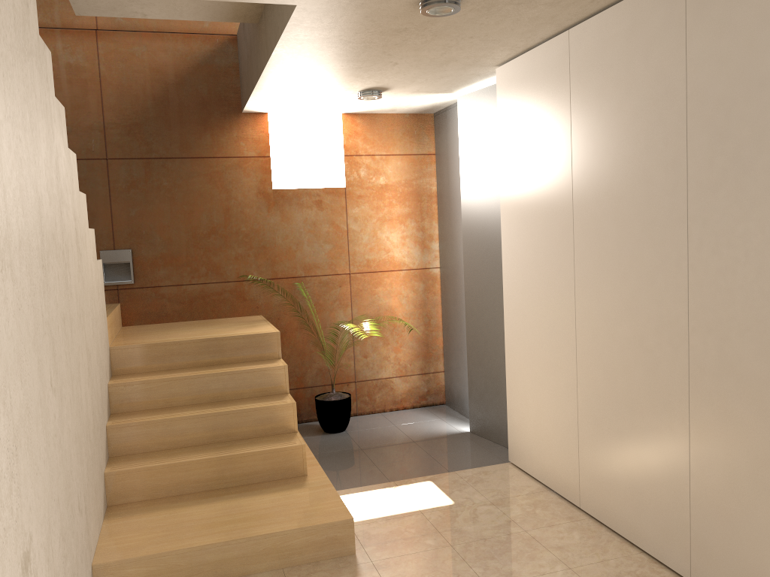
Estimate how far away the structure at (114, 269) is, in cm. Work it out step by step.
Edges: (117, 249), (117, 284)
Physical size ≈ 26.4 cm
Size in the image = 284 − 249 = 35 px
Focal length ≈ 670 px
Distance from the camera = focal length × physical size ÷ size in the image = 670 × 26.4 ÷ 35 = 505.4 cm
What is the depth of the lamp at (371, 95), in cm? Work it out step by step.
Edges: (358, 94), (381, 94)
Physical size ≈ 16.7 cm
Size in the image = 381 − 358 = 23 px
Distance from the camera = focal length × physical size ÷ size in the image = 670 × 16.7 ÷ 23 = 486.5 cm
